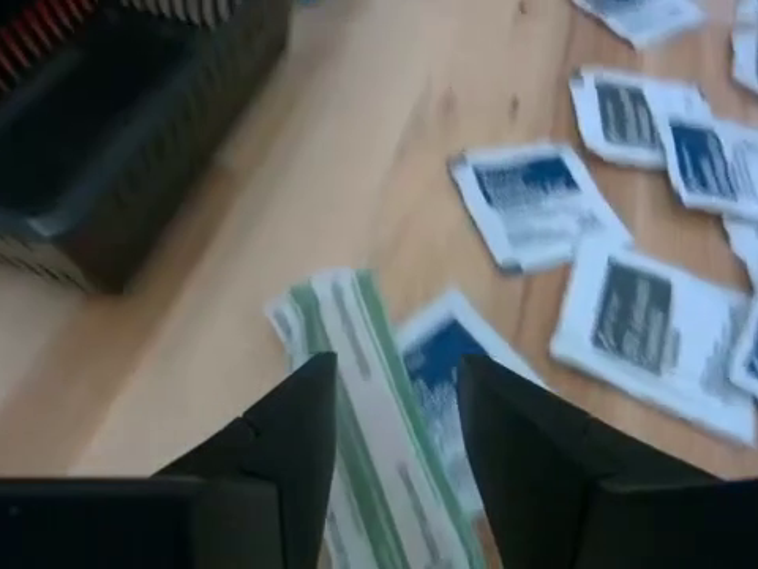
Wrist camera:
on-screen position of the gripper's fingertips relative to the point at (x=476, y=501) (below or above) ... above
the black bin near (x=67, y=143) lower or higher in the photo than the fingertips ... higher
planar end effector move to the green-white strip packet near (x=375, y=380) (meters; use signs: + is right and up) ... [-0.004, -0.016]
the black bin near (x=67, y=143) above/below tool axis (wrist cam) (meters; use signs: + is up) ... +0.042
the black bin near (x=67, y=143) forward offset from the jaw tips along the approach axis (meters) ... 0.092
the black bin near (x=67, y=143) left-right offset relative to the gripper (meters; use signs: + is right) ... -0.113
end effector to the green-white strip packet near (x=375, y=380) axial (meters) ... 0.026
